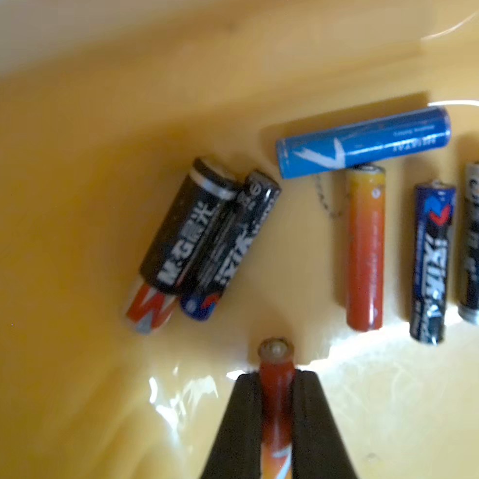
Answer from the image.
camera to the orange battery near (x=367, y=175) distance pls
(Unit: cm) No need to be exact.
8 cm.
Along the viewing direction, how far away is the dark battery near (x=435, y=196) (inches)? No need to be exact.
Estimated at 3 in.
